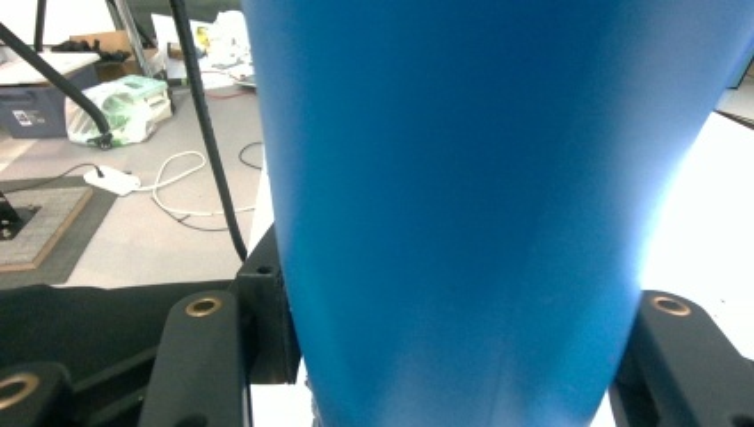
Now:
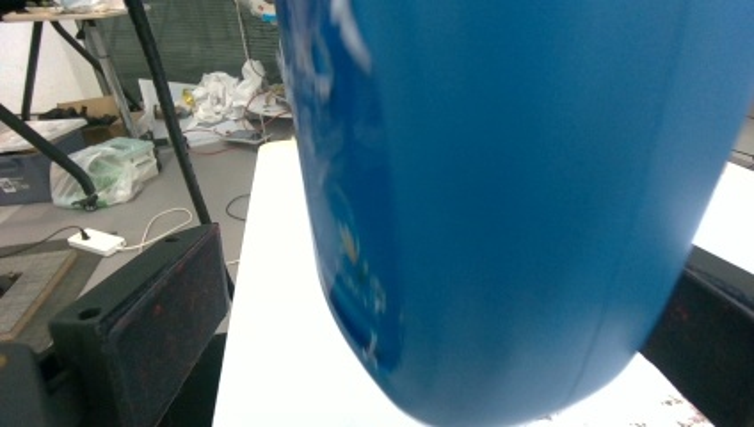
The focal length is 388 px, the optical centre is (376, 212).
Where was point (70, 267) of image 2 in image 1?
[86, 204]
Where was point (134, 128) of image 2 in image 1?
[147, 67]
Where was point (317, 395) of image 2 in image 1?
hidden
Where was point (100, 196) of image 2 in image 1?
[114, 135]
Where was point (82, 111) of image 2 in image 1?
[95, 45]
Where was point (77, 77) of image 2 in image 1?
[89, 8]
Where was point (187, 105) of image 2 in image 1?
[202, 45]
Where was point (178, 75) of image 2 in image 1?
[193, 12]
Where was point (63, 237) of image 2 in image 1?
[79, 174]
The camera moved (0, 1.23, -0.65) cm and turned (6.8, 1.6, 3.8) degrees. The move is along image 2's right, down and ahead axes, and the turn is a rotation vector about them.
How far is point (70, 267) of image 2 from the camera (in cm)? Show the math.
Same point in image 1: (86, 204)
Lens distortion: small
With the camera's turn undone = (86, 204) rotated by (-6.8, -1.6, -3.8) degrees = (68, 271)
Parallax in y = 271 - 267 = 4 px, too small to triangulate
Depth ≈ 144.6 cm
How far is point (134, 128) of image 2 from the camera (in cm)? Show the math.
Same point in image 1: (147, 67)
Lens distortion: small
With the camera's turn undone = (147, 67) rotated by (-6.8, -1.6, -3.8) degrees = (133, 131)
Parallax in y = 131 - 128 = 3 px, too small to triangulate
Depth ≈ 239.4 cm
